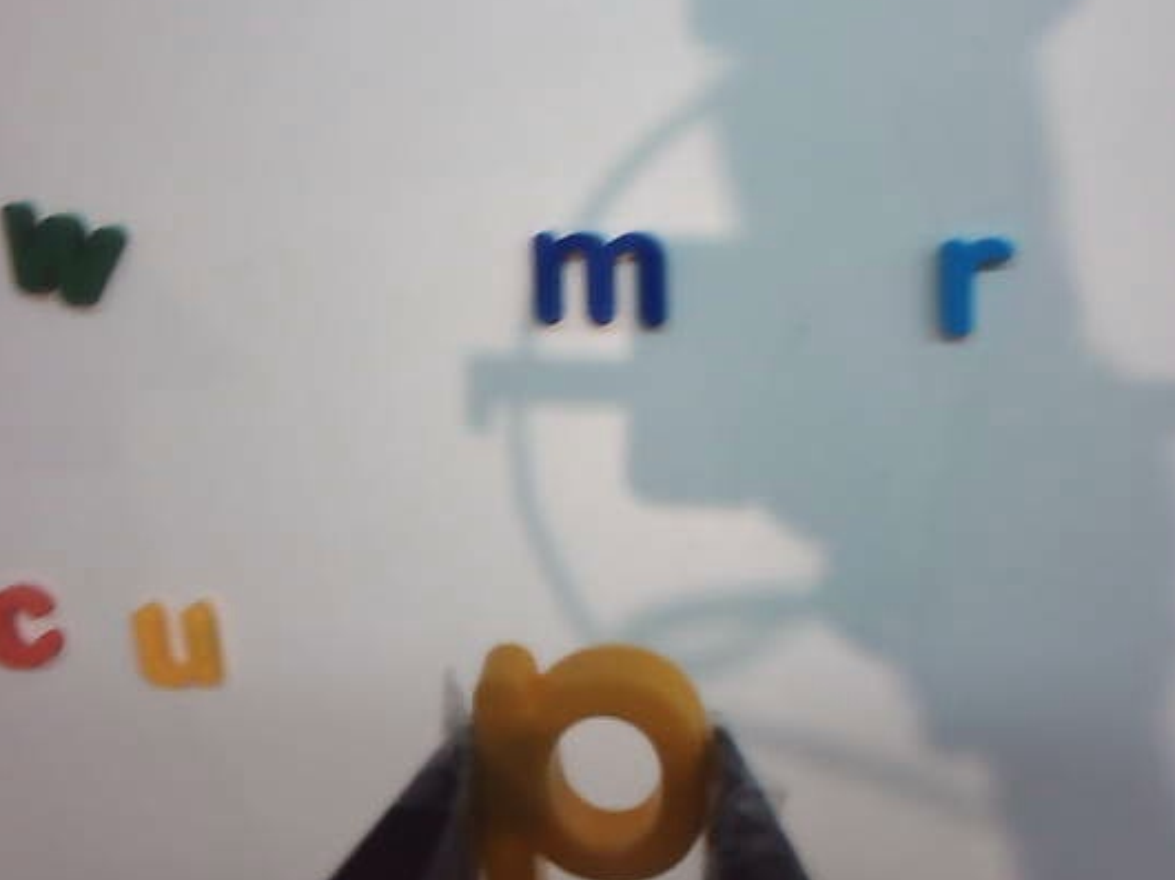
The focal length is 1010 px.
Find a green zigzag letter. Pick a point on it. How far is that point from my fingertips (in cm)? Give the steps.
Where the fingertips would meet: pixel (588, 744), depth: about 9.6 cm
Green zigzag letter: pixel (72, 260), depth: about 26.5 cm
Ahead = object depth - fingertip depth = 26.5 - 9.6 = 16.9 cm
Right of the fingertips: about -15.0 cm
Down from the fingertips: about -6.1 cm
Distance = sqrt(ahead^2 + right^2 + down^2) = sqrt(16.9^2 + (-15.0)^2 + (-6.1)^2) = 23.4 cm
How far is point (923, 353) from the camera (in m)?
0.245
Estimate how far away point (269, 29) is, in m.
0.254
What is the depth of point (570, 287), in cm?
25.3
